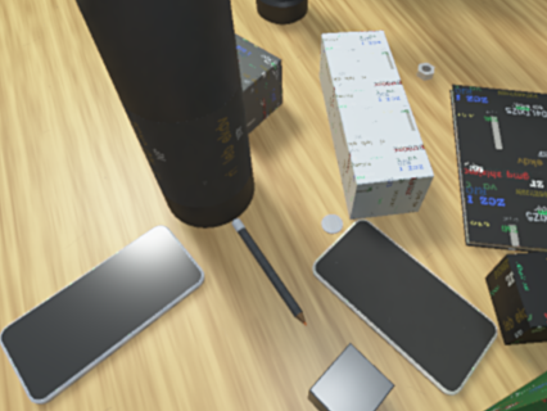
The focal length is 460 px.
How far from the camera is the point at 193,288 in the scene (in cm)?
41.7

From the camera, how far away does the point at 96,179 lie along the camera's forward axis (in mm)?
487

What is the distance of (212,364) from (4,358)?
16.3cm

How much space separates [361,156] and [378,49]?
14.6cm

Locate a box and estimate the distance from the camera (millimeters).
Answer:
(530, 298), 347 millimeters

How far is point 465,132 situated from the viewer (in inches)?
19.13

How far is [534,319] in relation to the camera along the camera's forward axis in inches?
13.37

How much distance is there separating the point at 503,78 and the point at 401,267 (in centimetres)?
30.2

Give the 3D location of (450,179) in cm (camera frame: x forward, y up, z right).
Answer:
(46.9, 2.8, 18.7)

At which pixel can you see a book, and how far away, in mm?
(525, 175), 455 mm

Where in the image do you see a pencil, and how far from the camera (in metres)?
[269,271], 0.420 metres

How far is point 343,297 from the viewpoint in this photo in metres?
0.405

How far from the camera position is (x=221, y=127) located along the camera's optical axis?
0.341m

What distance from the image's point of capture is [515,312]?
35.9 cm

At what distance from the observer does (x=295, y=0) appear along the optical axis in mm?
572

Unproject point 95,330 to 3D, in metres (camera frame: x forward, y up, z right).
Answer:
(0.403, -0.099, -0.141)

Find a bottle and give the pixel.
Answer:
(166,40)
